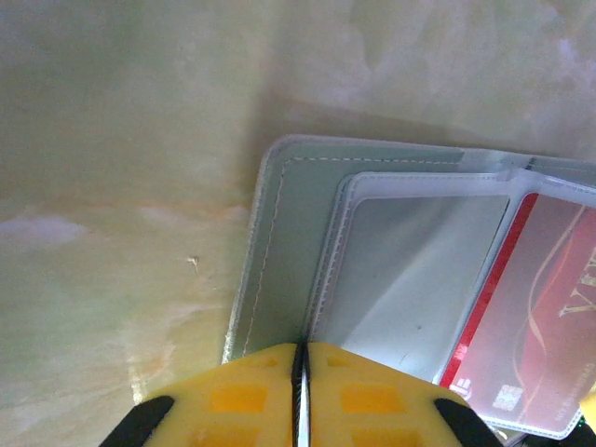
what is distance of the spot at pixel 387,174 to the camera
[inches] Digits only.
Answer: 3.3
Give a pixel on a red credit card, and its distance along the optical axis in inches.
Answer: 549,308, 4.8 in
